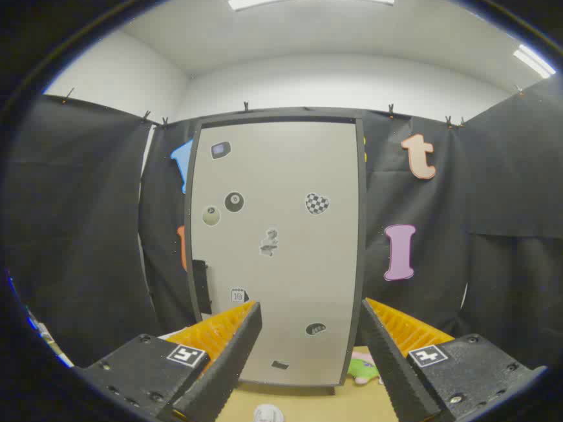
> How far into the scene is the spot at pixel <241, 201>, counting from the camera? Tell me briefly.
431 millimeters, roughly.
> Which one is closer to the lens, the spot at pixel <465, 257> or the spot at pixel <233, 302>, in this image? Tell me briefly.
the spot at pixel <233, 302>
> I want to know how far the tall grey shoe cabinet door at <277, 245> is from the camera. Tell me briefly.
It's 414 millimeters away.
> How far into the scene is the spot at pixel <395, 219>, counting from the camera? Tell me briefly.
960 millimeters or so.
